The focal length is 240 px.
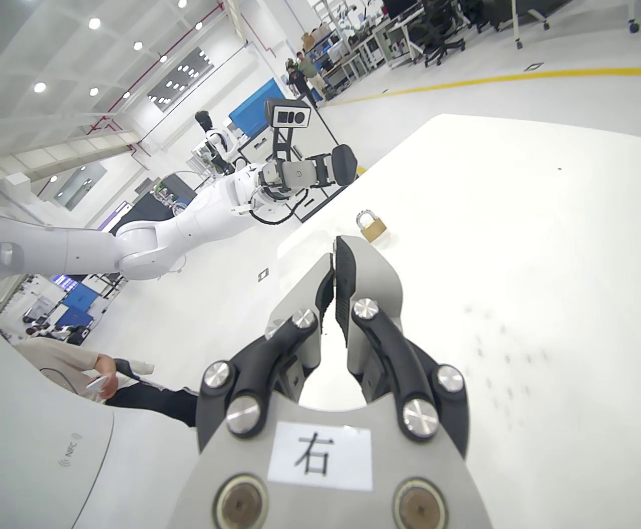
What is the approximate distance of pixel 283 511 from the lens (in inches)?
1.75

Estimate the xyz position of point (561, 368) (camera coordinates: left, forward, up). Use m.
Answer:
(-0.201, 0.188, -0.099)

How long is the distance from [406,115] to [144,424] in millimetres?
3256

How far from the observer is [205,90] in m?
5.48

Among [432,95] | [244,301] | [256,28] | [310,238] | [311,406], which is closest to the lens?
[311,406]

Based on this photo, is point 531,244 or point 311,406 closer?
point 531,244

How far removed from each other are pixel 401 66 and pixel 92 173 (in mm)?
7286

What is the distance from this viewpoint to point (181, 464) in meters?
0.29

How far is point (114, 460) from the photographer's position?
0.26 meters

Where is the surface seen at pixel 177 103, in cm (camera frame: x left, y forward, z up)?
(355.0, 546.5, 358.8)

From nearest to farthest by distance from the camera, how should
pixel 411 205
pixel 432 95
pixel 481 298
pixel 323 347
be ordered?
pixel 481 298 → pixel 323 347 → pixel 411 205 → pixel 432 95

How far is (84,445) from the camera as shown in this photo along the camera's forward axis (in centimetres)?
25.1

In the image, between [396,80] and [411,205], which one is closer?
[411,205]

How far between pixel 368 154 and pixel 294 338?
2.84 meters

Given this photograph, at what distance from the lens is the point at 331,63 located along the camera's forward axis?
5098 mm

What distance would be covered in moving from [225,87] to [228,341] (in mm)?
6106

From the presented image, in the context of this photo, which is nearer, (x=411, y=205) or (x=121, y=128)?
(x=411, y=205)

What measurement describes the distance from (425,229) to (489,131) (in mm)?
253

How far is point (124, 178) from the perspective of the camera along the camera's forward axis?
18.340ft

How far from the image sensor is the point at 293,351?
0.08 m

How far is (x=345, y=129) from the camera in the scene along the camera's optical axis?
12.527 ft

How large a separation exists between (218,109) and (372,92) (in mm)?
3834

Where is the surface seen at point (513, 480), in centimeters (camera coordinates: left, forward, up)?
(-14.4, 16.3, -17.5)
